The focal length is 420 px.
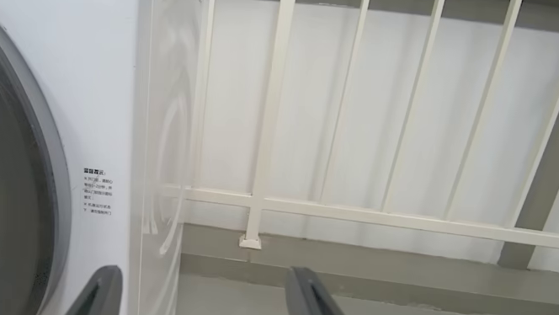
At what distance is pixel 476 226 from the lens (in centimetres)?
145.4

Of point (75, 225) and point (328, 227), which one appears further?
point (328, 227)

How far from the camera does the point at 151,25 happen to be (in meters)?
0.426

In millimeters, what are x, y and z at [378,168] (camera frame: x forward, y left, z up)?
(1516, -323, -44)

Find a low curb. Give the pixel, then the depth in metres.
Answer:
(409, 288), 1.329 metres

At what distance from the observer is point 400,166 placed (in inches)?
55.28

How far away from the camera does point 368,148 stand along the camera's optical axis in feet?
4.938

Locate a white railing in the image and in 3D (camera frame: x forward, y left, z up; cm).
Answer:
[409,219], at (142.7, -41.0, -20.6)

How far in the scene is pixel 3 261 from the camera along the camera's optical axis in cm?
36.3

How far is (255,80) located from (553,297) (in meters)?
1.167

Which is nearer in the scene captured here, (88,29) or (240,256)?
(88,29)

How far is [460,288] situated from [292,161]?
67.2 cm

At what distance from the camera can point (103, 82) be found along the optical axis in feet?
1.250

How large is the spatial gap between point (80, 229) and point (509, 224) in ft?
4.758

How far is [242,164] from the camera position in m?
1.472

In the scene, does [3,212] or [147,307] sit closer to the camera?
[3,212]

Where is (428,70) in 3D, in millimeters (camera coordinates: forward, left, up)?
(1465, -444, 255)

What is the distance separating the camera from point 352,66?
1.336 meters

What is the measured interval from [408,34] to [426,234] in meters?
0.681
